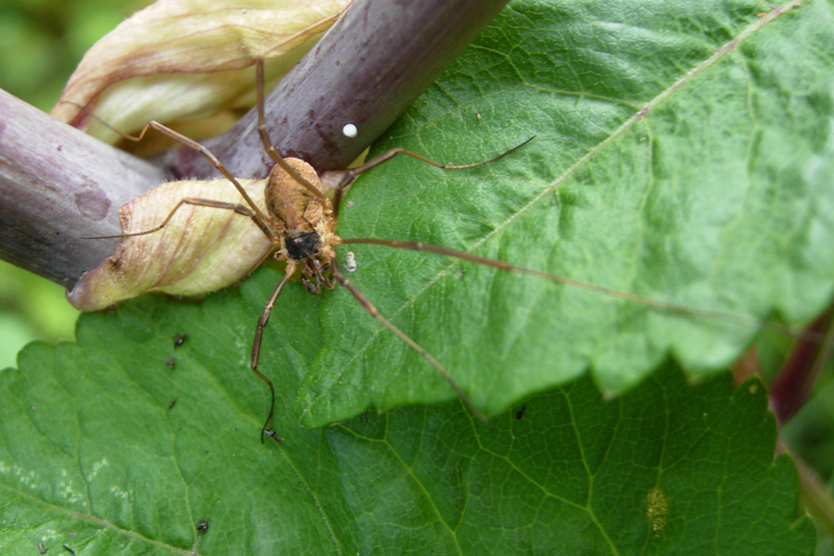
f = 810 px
Q1. How wide is the dried leaf sheath seen at (178, 246), so I know how far to open the claw?
A1. 0.7 cm

Q2. Camera-to-dried leaf sheath seen at (178, 246) range?
A2. 4.9 cm

